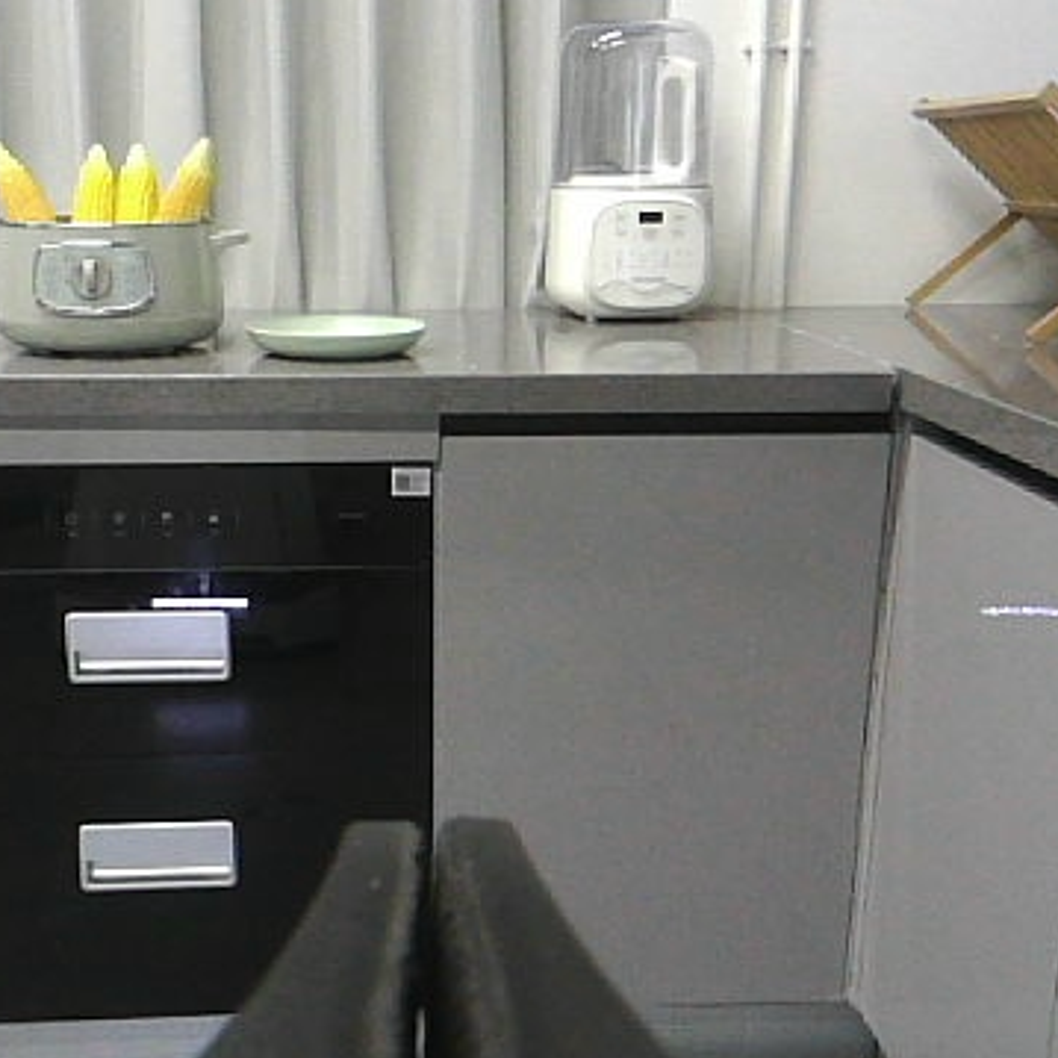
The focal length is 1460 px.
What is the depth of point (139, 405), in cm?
141.9
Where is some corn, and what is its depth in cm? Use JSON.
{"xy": [187, 198], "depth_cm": 155.3}
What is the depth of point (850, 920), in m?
1.631
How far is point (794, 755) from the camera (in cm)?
156.9
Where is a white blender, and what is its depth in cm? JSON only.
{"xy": [626, 234], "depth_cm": 181.5}
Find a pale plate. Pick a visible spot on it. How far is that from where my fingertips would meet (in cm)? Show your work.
Where the fingertips would meet: pixel (436, 929), depth ≈ 12.0 cm
Pale plate: pixel (299, 337), depth ≈ 151.4 cm
Ahead = object depth - fingertip depth = 151.4 - 12.0 = 139.4 cm
Right of the fingertips ≈ -14.1 cm
Down from the fingertips ≈ -26.6 cm
Total distance = sqrt(ahead^2 + right^2 + down^2) = sqrt(139.4^2 + (-14.1)^2 + (-26.6)^2) = 142.6 cm
